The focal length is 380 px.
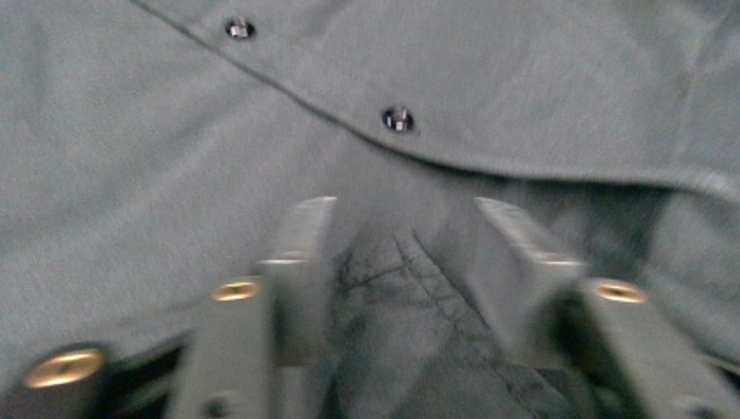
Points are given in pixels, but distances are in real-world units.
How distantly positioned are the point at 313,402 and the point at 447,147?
0.303 ft

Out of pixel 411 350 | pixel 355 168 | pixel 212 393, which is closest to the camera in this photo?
pixel 212 393

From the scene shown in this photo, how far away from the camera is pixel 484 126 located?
0.463ft

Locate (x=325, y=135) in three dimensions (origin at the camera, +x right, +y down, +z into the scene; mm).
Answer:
(-16, -27, 136)

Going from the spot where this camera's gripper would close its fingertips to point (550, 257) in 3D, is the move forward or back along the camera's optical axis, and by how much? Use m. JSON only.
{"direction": "back", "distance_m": 0.042}

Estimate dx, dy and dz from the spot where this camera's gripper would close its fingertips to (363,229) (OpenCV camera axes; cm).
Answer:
(-1.2, -0.1, 0.5)

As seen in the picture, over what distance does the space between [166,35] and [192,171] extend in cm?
6.6

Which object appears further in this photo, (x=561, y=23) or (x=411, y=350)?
(x=561, y=23)

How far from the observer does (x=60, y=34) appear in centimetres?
14.8

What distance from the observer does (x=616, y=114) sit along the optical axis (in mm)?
147

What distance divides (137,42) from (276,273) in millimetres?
133

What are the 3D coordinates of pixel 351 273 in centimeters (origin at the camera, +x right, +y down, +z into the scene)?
(-0.5, 1.7, 10.5)

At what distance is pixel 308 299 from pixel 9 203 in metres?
0.12

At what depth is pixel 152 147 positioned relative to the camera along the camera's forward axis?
0.13 metres

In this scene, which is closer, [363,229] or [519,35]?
[363,229]

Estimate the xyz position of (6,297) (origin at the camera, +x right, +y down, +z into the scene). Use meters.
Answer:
(-0.105, 0.025, 0.109)

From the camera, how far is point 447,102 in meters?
0.14

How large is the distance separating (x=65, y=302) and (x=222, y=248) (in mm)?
45

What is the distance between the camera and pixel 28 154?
0.13 meters

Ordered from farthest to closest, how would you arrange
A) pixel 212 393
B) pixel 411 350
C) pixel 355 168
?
pixel 355 168
pixel 411 350
pixel 212 393

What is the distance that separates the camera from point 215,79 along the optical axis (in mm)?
143

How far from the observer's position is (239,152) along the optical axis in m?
0.13

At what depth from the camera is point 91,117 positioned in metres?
0.13

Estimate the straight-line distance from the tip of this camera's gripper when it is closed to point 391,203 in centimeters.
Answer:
1.8

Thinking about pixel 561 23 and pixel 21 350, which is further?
pixel 561 23

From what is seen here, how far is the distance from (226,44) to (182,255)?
87 millimetres

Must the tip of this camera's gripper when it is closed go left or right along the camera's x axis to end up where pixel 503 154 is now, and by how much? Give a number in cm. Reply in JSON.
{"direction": "right", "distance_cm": 3.6}
